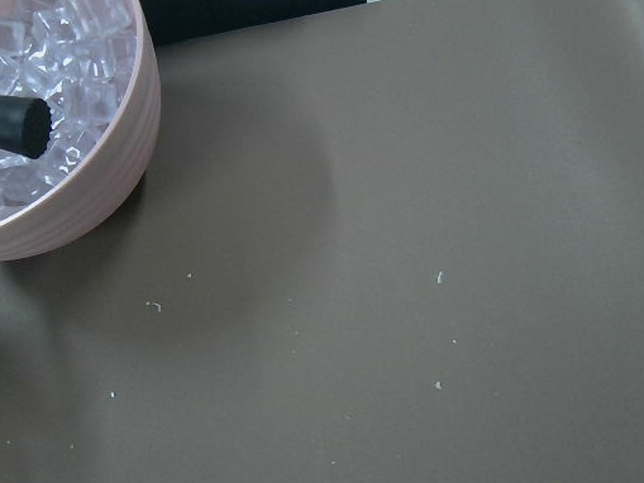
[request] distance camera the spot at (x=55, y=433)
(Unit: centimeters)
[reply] 33.0 centimeters from the camera.
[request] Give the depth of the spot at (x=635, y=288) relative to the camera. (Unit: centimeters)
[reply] The spot at (x=635, y=288) sits about 31.2 centimeters away.
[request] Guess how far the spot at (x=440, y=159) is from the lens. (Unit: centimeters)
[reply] 35.9 centimeters from the camera.
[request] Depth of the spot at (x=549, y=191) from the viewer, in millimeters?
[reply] Looks like 341 millimeters.
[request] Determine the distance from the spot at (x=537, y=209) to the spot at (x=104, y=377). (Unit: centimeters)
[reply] Roughly 26.7 centimeters in a straight line.
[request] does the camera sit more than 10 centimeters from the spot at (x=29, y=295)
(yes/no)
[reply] yes
